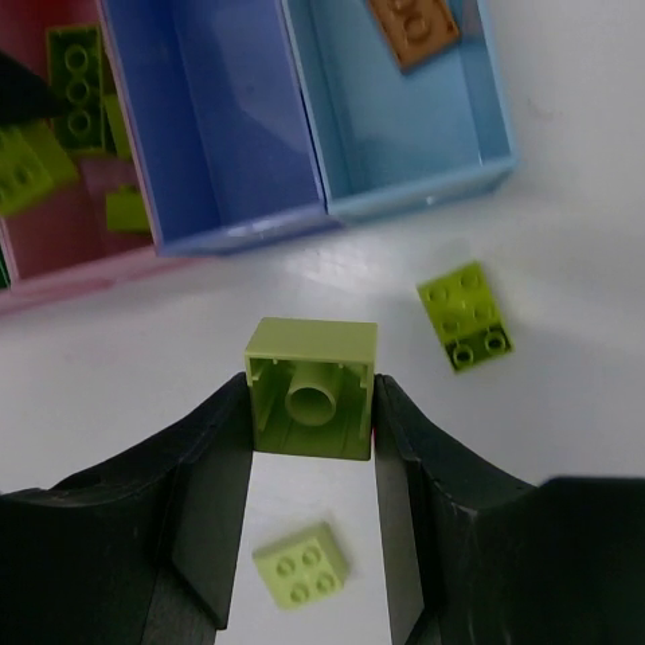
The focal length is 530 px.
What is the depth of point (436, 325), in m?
0.26
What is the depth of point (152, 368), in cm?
30.7
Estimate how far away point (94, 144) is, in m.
0.28
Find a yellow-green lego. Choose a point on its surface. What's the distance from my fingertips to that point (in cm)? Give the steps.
Where the fingertips would meet: pixel (313, 386), depth ≈ 14.9 cm
Yellow-green lego: pixel (303, 570), depth ≈ 28.1 cm
Ahead = object depth − fingertip depth = 28.1 − 14.9 = 13.2 cm
Right of the fingertips ≈ -1.1 cm
Down from the fingertips ≈ 11.6 cm
Distance = √(ahead² + right² + down²) = √(13.2² + (-1.1)² + 11.6²) = 17.6 cm
